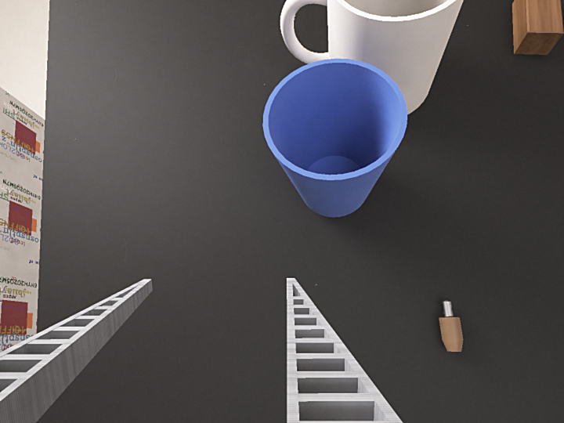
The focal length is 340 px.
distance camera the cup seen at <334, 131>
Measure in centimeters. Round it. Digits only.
25

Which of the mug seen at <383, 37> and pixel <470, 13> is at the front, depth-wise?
mug seen at <383, 37>

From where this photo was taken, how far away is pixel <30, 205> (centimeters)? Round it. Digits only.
63

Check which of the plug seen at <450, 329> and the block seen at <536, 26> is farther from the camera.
block

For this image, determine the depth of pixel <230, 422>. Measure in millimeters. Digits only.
229

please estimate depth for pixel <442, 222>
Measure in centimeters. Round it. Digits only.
25

